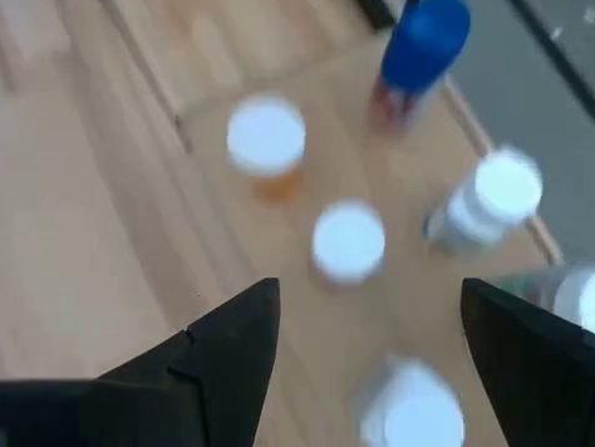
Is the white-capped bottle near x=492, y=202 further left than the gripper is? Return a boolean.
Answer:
false
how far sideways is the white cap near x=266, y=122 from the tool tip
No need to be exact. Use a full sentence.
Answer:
I need to move sideways to line up with the white cap near x=266, y=122, and the move is 5 cm to the left.
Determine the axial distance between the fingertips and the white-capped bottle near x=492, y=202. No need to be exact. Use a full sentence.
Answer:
Along the gripper's pointing direction, the white-capped bottle near x=492, y=202 lies ahead of the fingertips by 11 cm.
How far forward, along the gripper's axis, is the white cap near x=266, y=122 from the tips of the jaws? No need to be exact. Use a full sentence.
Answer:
The gripper's remaining advance to be level with the white cap near x=266, y=122 is 15 cm.
